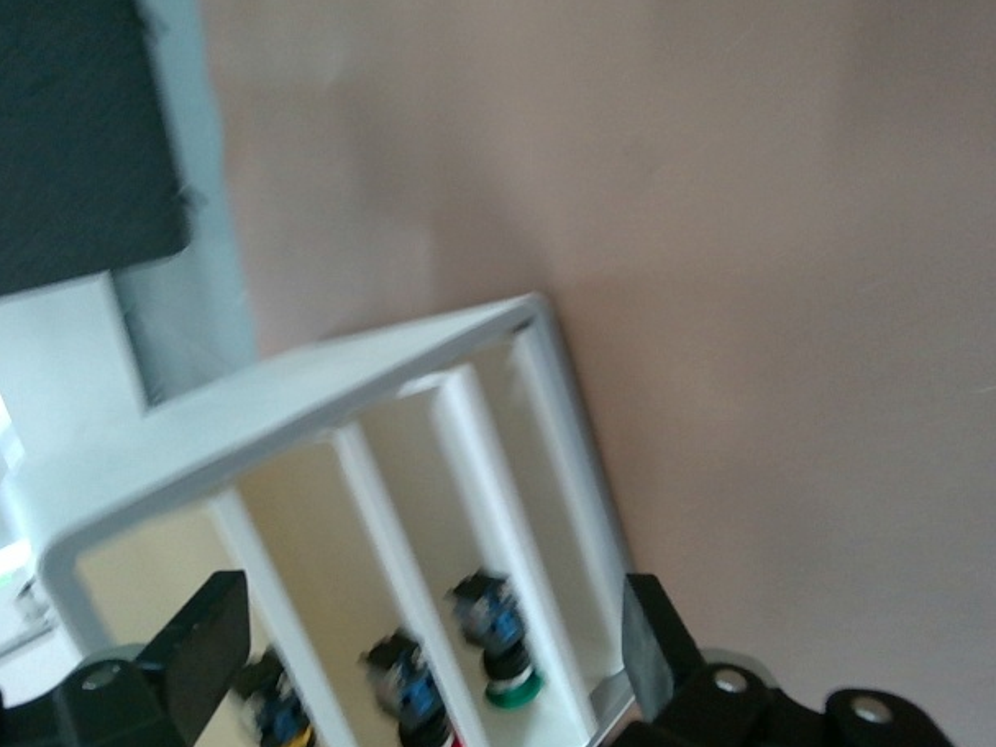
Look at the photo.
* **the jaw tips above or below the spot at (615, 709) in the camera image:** Above
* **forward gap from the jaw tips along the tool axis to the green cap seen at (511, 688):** 0.212 m
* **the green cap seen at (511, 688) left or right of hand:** Right
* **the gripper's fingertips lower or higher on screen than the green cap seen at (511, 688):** Higher
